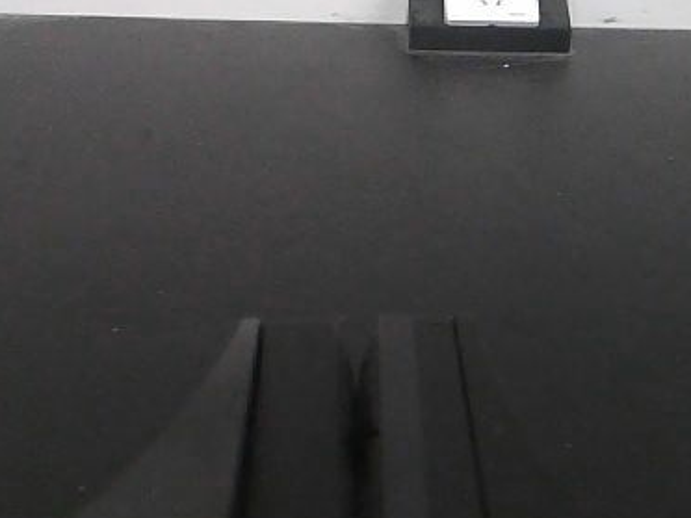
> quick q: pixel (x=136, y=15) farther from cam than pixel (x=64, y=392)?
Yes.
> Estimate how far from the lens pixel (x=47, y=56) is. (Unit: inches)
30.2in.
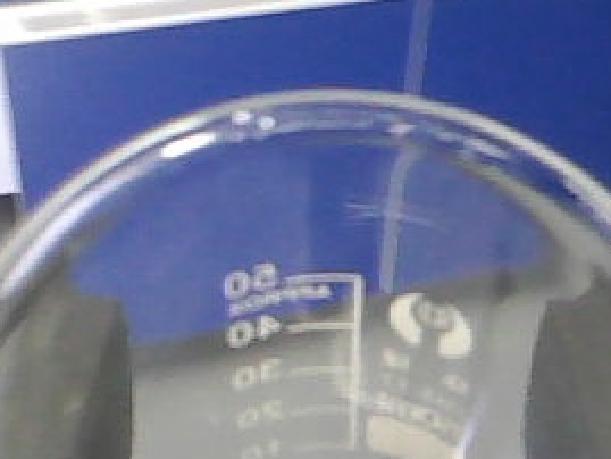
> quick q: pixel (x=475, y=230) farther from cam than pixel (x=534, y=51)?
No.
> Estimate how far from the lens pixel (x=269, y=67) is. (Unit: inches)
41.7in.
